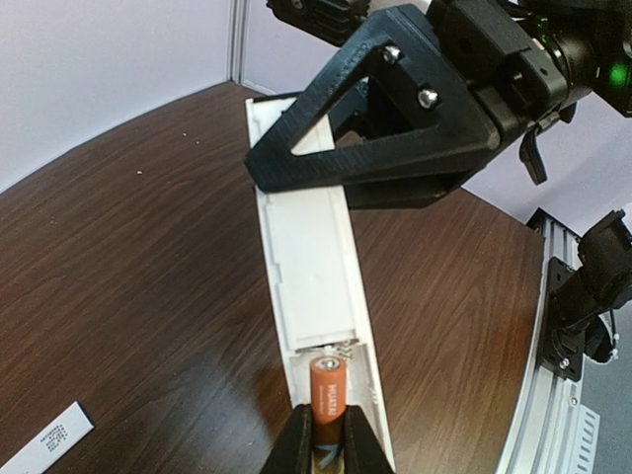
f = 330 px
Prompt: Is the camera closer to pixel (x=88, y=208) than to pixel (x=231, y=14)? True or false?
Response: true

Prompt: Depth reading at pixel (x=150, y=264) (centimeters)? Leave out the unit.
Response: 31.4

Prompt: What's the distance to pixel (x=80, y=33) from the camera position (centimeters)? Leave out the unit.
Response: 34.7

